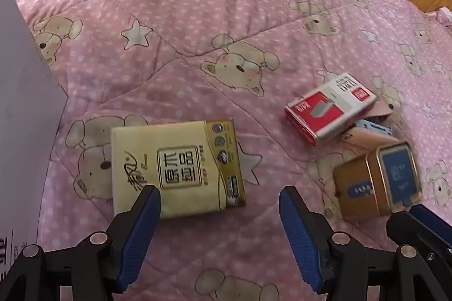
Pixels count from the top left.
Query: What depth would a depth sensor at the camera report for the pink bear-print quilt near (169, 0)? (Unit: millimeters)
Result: 208 millimeters.
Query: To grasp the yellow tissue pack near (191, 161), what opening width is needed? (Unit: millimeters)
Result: 71 millimeters.
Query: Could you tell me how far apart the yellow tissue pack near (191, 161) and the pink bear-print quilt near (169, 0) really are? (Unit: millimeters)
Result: 161 millimeters.
